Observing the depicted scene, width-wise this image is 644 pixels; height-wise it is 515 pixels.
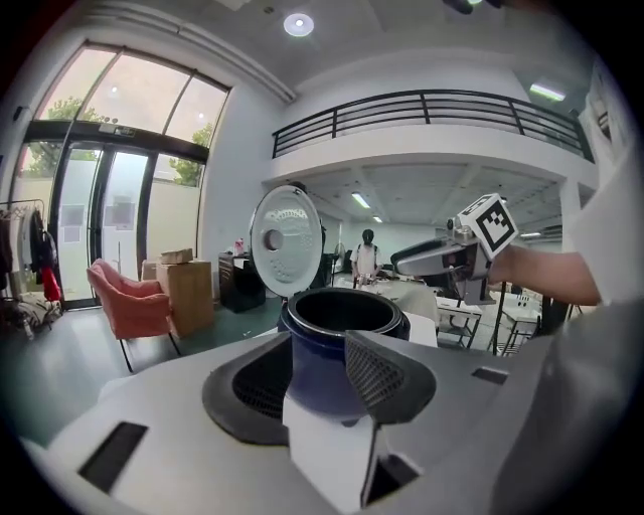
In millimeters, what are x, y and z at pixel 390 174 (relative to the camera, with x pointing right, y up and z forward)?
(1432, 1608, 2546)

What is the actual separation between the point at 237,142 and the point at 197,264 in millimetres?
2527

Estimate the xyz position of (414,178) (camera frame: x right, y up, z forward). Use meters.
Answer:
(1.898, 1.545, 2.466)

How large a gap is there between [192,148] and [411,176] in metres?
4.015

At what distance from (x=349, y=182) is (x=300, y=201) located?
10.909ft

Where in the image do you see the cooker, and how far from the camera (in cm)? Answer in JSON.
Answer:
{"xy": [336, 323], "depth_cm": 38.3}

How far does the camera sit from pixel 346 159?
197.9 cm

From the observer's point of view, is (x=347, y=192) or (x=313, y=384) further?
(x=347, y=192)

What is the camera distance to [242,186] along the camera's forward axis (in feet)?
8.613

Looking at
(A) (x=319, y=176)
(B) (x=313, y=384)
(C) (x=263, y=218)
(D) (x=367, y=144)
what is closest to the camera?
(B) (x=313, y=384)

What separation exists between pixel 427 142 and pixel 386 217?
3.833m

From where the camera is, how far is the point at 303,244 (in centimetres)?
41.4

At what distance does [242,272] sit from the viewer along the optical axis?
1.984 m

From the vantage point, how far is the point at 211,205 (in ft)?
7.339

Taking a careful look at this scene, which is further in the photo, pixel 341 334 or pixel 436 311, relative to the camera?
pixel 436 311

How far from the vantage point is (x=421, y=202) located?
3.512m

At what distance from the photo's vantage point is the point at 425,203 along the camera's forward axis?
3506 mm

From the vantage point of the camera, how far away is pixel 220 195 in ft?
7.661
